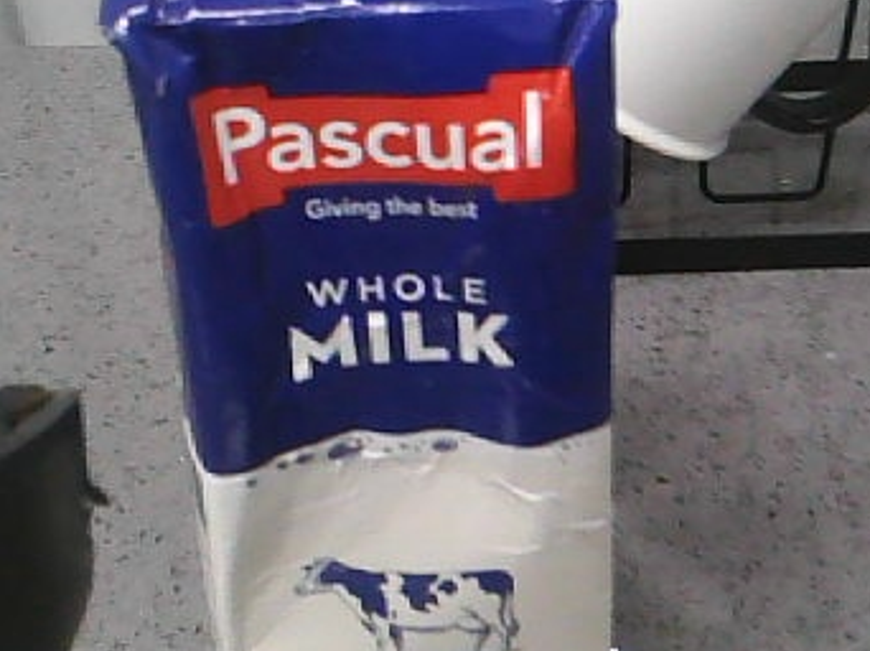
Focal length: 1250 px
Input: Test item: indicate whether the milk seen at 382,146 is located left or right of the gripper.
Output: Left!
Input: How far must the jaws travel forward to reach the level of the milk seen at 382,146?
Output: 7.5 centimetres or so.
